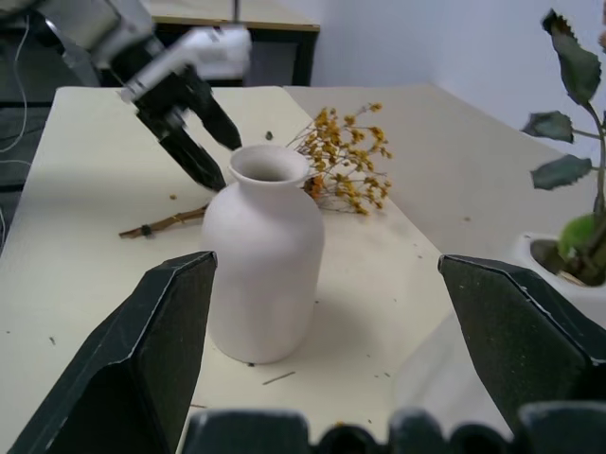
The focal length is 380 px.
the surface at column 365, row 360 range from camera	28.0 centimeters
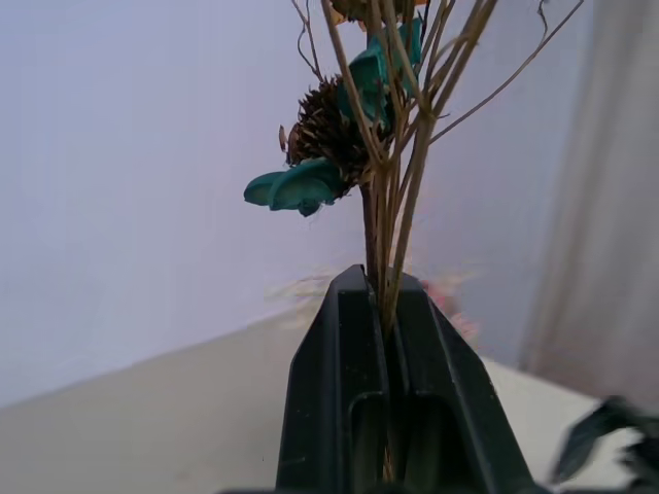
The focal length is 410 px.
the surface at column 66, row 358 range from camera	56.2 centimeters
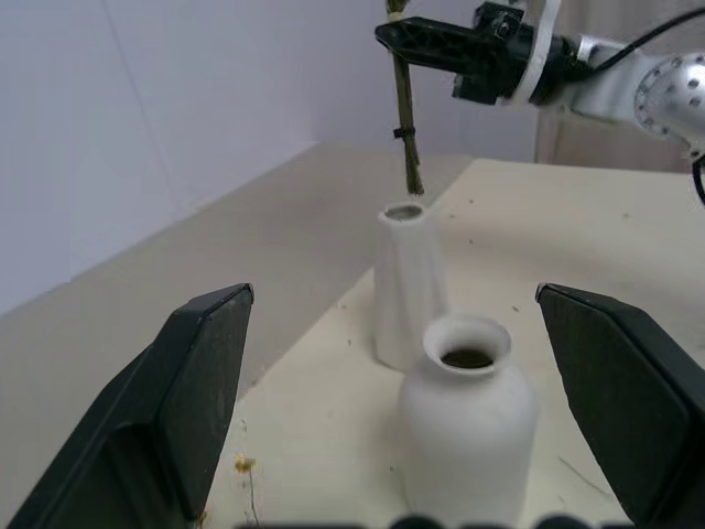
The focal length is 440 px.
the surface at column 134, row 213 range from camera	67.3 centimeters
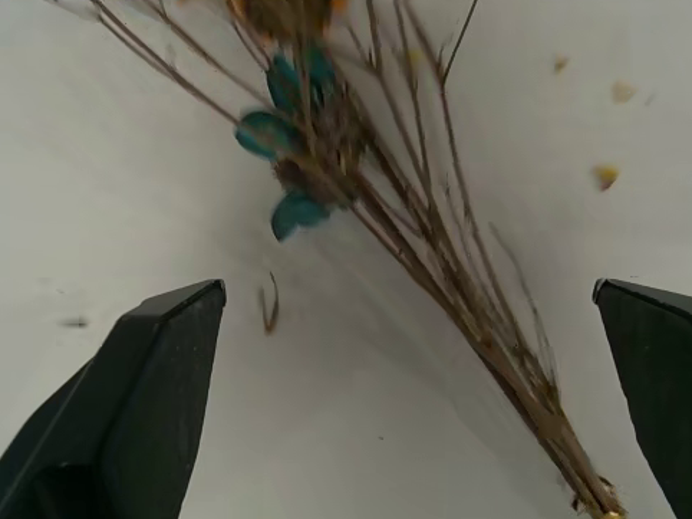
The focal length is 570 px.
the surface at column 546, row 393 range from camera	15.9 centimeters
